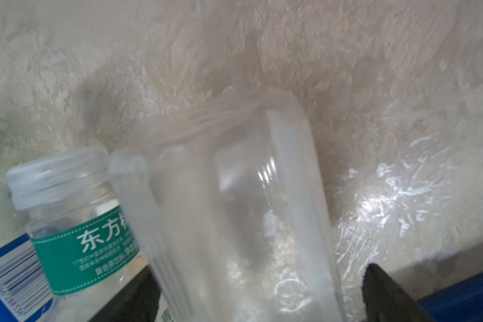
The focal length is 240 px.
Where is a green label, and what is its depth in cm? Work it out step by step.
Position in the image: (82, 254)
Opposite edges: (77, 226), (99, 281)
Size in the image = sqrt((99 - 77)^2 + (281 - 226)^2) = 59 px
Actual size: about 2.6 cm
Distance = focal length * actual size / size in the image = 240 * 2.6 / 59 = 10.6 cm
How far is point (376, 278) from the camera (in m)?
0.088
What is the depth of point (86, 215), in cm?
11.2
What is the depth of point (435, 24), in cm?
11.4
